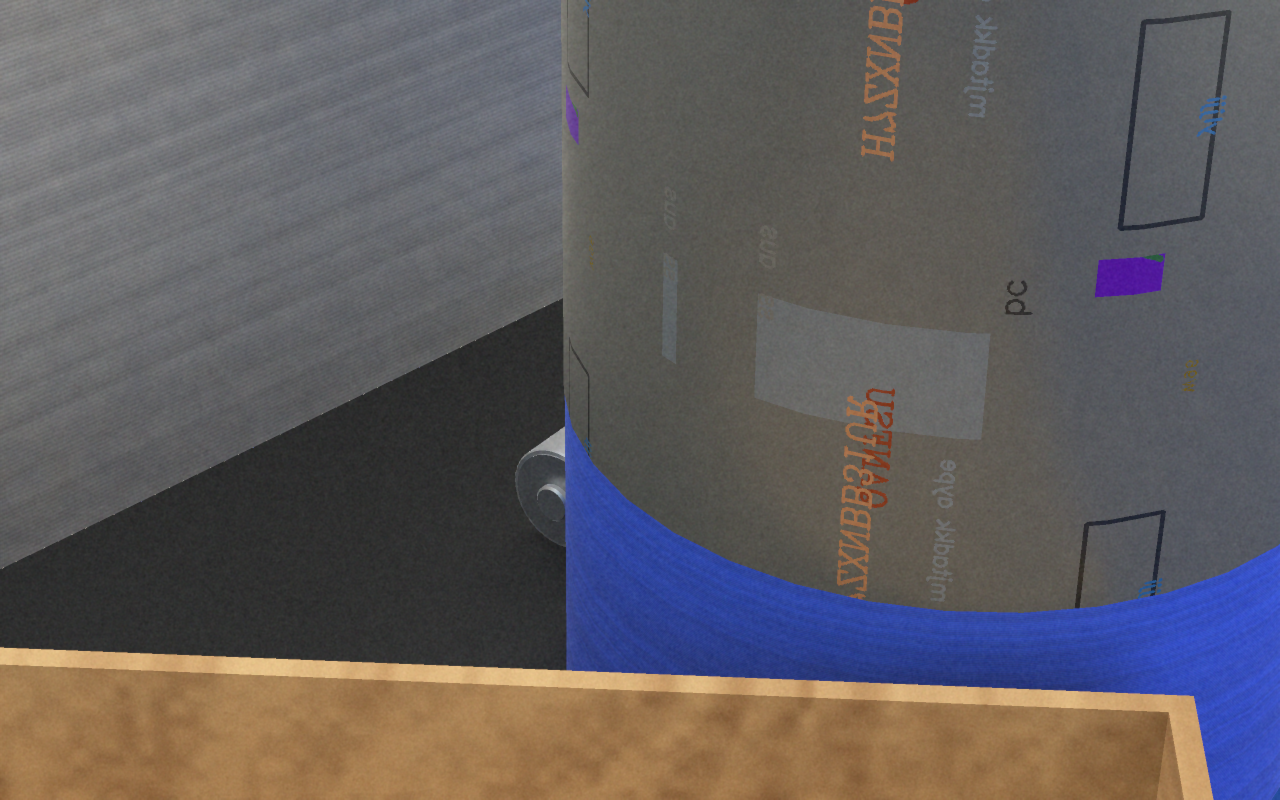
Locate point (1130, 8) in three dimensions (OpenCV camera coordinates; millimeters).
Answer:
(43, -34, 239)

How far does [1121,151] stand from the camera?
24.6 centimetres

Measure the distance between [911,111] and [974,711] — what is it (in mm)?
61

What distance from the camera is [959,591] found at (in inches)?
10.67

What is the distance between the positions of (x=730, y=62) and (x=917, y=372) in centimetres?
3.4

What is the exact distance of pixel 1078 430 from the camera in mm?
262

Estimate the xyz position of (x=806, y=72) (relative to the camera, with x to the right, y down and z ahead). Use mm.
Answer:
(15, -30, 247)

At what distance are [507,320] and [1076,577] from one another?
0.146 meters

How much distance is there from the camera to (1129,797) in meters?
0.272

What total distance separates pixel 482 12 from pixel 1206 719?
0.473ft

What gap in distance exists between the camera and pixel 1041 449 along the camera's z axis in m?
0.262

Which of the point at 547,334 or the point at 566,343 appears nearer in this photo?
the point at 566,343

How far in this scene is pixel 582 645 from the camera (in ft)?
1.026

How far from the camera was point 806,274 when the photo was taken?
10.14 inches

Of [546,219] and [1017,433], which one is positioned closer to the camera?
[1017,433]

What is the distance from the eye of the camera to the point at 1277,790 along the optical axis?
12.26 inches

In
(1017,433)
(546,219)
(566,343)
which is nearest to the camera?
(1017,433)

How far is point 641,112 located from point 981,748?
7.1 cm

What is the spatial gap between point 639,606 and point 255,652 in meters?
0.060

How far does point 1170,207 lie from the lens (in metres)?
0.251

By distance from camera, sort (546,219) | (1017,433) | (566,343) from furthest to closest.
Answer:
(546,219) > (566,343) > (1017,433)

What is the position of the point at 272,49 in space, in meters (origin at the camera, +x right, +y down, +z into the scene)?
(-0.046, -0.044, 0.346)

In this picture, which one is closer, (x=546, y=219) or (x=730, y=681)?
(x=730, y=681)
